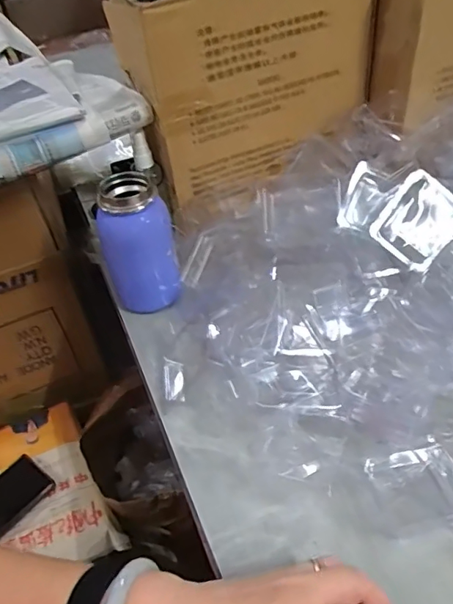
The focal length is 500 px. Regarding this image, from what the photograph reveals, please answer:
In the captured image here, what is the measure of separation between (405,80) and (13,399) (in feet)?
2.439

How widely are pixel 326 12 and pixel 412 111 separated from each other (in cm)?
15.4

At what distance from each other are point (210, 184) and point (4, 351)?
400 mm

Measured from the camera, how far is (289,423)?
1.480ft

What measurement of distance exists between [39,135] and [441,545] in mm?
530

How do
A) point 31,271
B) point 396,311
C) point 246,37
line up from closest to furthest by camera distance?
1. point 396,311
2. point 246,37
3. point 31,271

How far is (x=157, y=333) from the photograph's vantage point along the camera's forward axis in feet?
1.769

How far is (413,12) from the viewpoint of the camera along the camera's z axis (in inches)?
22.05

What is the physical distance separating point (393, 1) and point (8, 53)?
2.055 ft

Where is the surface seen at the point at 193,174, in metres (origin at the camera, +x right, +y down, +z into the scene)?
(-0.040, -0.158, 0.630)

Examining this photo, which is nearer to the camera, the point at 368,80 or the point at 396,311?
the point at 396,311

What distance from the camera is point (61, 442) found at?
792mm

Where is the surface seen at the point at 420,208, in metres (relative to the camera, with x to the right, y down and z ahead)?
(0.208, -0.100, 0.540)

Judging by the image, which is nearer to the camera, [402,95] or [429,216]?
[429,216]

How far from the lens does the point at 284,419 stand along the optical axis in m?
0.453

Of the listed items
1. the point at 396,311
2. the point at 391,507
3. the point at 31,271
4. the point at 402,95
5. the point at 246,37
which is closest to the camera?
the point at 391,507

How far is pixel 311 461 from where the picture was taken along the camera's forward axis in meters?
0.422

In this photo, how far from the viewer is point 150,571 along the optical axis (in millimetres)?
323

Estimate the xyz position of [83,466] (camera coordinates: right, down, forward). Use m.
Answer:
(-0.212, 0.245, 0.744)

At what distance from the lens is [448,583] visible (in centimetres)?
34.8

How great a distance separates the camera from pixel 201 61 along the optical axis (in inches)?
21.51

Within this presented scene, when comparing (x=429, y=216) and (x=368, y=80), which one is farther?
(x=368, y=80)

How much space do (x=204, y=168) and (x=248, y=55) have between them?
136 millimetres
